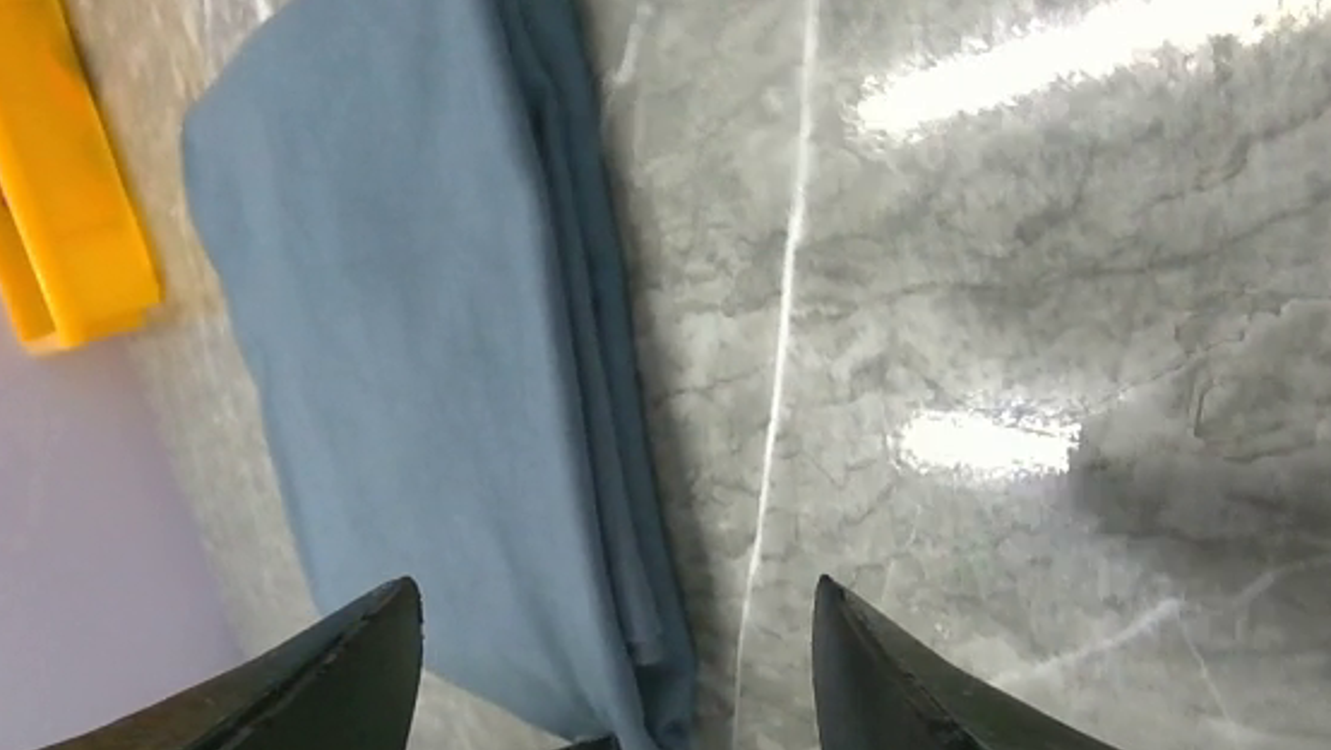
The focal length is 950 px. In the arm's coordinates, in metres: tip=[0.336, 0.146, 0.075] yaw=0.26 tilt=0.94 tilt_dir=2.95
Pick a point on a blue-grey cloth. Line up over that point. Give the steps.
Blue-grey cloth: at (395, 169)
Spot straight below the gripper: (872, 485)
Error right in the picture ≈ -0.144 m
Error up in the picture ≈ 0.041 m
Picture right, in the arm's axes = (cos(yaw), sin(yaw)) = (cos(0.26), sin(0.26)) = (0.966, 0.257)
Picture up, in the arm's axes = (-sin(yaw), cos(yaw)) = (-0.257, 0.966)
Move = error right × picture right + error up × picture up = -0.144 × (0.966, 0.257) + 0.041 × (-0.257, 0.966) = (-0.150, 0.003) m
New position = tip + move = (0.336, 0.146) + (-0.150, 0.003) = (0.186, 0.149) m
Distance to move = √((-0.150)² + 0.003²) = 0.150 m
Lined up already (within 0.02 m)? 0.150 ≥ 0.02, so no
